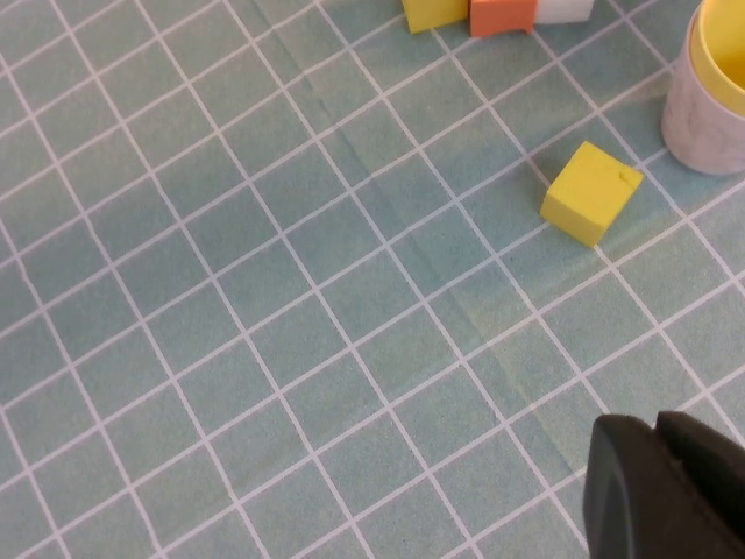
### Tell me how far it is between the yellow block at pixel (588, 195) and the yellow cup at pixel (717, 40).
95 mm

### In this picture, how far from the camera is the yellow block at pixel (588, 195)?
362 mm

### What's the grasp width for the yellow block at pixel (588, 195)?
35 mm

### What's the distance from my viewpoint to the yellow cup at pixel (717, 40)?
348 mm

